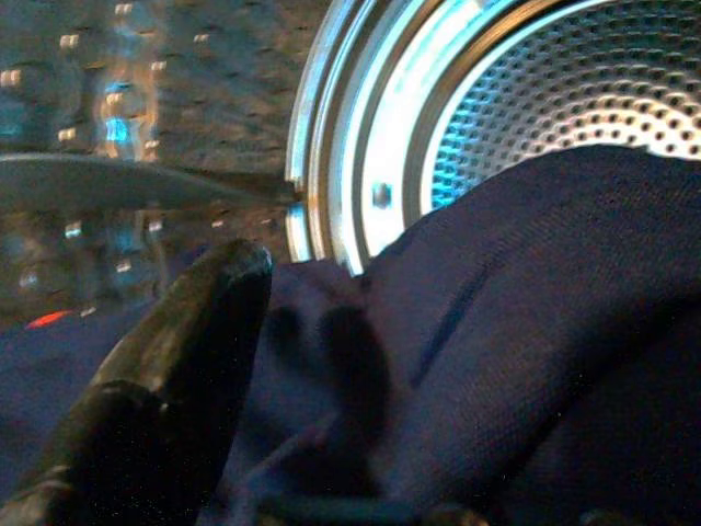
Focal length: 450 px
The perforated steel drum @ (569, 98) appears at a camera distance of 41.8 cm.
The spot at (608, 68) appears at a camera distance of 39.4 cm.
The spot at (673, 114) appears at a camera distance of 37.5 cm.
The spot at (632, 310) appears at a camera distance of 6.7 cm.
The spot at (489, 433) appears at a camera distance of 6.8 cm.
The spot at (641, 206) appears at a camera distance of 7.1 cm.
